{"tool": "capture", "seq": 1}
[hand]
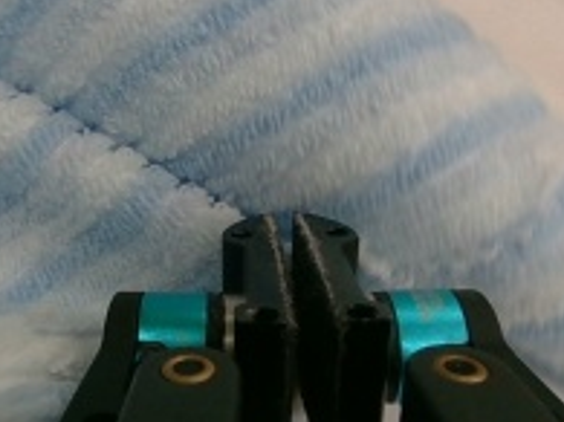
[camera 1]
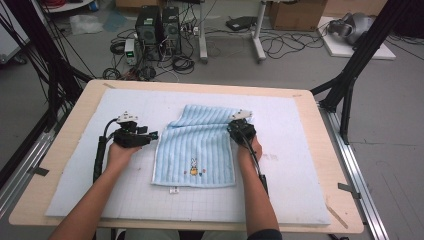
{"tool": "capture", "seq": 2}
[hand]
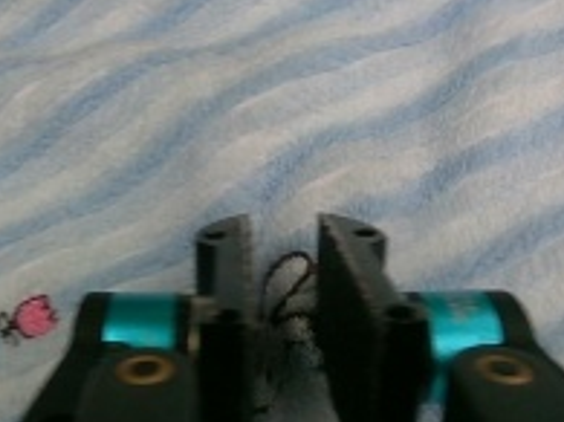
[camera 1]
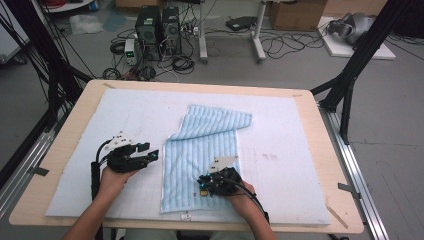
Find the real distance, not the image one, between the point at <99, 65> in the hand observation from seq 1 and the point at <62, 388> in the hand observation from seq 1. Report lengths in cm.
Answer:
roughly 7.0 centimeters
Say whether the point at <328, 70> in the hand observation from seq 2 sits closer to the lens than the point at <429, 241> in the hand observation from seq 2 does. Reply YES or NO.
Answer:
NO
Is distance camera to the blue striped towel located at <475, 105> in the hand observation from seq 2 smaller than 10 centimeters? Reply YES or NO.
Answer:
NO
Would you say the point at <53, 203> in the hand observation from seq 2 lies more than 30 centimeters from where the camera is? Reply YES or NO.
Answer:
NO
